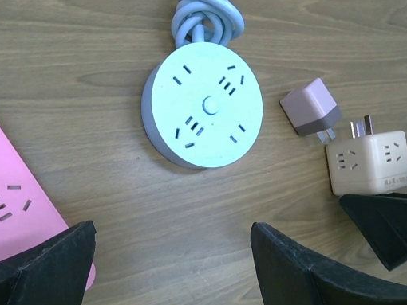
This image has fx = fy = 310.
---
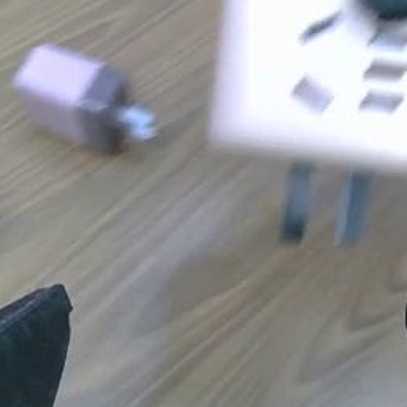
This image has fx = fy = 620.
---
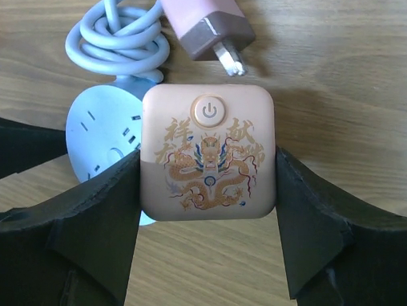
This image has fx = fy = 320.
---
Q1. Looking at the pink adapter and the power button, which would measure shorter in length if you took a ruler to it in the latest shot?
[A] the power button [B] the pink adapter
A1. A

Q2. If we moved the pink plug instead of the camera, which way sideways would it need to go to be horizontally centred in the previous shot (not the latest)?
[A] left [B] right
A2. B

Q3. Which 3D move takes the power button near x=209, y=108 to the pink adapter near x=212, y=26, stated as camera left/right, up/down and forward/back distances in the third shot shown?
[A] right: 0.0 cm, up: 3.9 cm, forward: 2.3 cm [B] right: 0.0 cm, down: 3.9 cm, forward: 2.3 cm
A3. A

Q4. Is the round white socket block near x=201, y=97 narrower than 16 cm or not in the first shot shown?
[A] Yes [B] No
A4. A

